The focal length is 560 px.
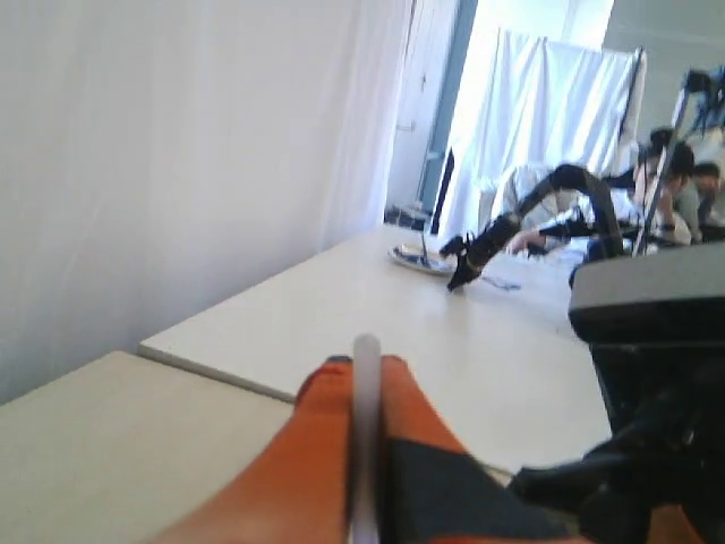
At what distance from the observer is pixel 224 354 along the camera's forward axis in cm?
90.8

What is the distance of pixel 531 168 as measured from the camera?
9.188ft

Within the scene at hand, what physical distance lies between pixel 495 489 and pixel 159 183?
3.311 feet

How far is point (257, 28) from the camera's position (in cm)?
117.1

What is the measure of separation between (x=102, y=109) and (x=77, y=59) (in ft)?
0.27

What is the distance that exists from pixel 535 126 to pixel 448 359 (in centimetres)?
268.6

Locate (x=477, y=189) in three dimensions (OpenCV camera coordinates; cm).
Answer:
(64.7, -31.4, 309.0)

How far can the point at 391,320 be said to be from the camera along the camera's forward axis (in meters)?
1.23

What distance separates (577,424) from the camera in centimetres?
89.7

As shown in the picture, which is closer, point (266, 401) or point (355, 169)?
point (266, 401)

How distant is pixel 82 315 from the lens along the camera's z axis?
90.4 centimetres

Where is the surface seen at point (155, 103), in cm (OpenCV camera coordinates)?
(-34.1, -23.8, 93.5)

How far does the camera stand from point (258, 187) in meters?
1.33

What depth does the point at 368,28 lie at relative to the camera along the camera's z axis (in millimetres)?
1745

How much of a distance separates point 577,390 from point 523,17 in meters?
4.24

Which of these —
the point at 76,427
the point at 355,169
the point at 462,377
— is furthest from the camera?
the point at 355,169

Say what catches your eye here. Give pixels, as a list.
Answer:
- stick (365, 431)

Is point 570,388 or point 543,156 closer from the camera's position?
point 570,388
